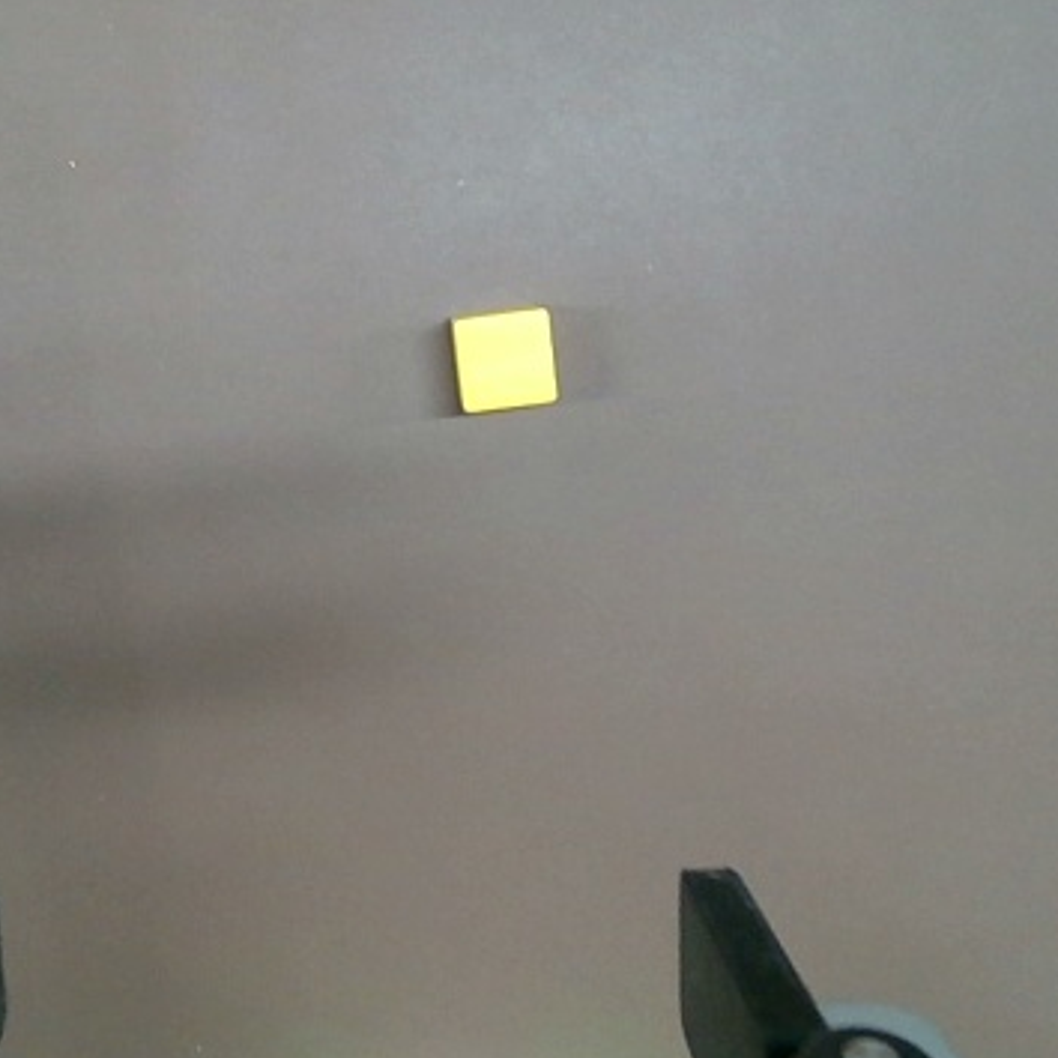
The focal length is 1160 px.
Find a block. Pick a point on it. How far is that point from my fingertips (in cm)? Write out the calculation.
Where the fingertips would meet: at (340, 892), depth ≈ 16.4 cm
Block: at (506, 360), depth ≈ 63.1 cm
Forward = object depth - fingertip depth = 63.1 - 16.4 = 46.7 cm
Right of the fingertips ≈ 6.0 cm
Down from the fingertips ≈ -12.0 cm
Total distance = √(forward² + right² + down²) = √(46.7² + 6.0² + (-12.0)²) = 48.6 cm
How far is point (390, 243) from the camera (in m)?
0.650
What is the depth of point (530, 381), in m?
0.632
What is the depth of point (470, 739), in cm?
69.7
